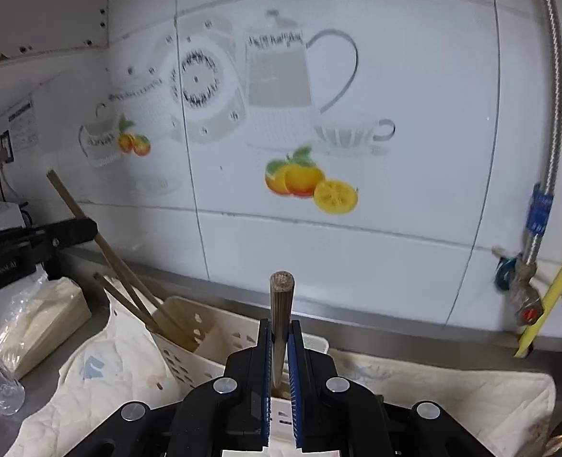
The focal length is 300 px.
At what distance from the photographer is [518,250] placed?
0.241m

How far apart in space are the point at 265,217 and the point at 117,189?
0.818 ft

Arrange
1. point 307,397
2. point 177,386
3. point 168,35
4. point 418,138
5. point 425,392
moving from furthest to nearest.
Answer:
point 177,386 > point 425,392 > point 168,35 > point 418,138 > point 307,397

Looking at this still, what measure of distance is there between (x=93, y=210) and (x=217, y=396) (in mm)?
504

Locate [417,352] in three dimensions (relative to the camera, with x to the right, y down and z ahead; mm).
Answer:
(170, 148, 312)

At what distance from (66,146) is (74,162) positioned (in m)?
0.036

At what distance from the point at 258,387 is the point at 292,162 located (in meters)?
0.250

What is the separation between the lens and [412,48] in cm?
20.8

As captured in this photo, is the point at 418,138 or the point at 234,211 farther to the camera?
the point at 234,211

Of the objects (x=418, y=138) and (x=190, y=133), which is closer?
(x=418, y=138)

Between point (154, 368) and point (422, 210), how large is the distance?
0.423 metres

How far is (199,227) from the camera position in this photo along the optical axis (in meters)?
0.380

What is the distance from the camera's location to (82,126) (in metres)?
0.376

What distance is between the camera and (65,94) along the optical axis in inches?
14.16

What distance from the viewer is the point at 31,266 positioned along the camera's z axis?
0.127 m

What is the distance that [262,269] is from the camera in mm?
373

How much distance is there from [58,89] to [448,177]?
0.585 m

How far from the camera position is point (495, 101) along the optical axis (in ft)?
0.649

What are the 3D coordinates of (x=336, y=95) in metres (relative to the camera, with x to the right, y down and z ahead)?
(0.051, -0.124, 0.253)

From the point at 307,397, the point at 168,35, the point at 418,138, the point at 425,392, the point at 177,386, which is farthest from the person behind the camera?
the point at 177,386

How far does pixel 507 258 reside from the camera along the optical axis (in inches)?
9.67

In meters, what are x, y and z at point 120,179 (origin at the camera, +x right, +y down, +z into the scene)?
(-0.241, -0.078, 0.394)

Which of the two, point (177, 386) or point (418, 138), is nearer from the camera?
point (418, 138)
